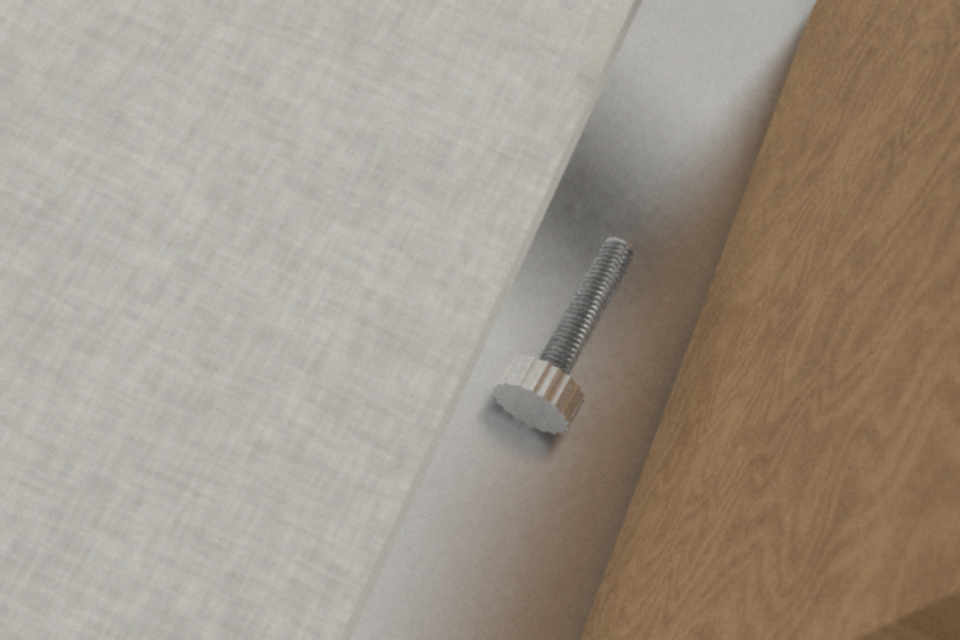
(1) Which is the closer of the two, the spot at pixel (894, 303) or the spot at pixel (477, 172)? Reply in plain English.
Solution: The spot at pixel (894, 303) is in front.
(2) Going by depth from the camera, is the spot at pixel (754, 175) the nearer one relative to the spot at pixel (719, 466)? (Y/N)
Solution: N
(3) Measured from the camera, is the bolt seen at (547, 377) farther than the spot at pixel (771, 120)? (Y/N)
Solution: N
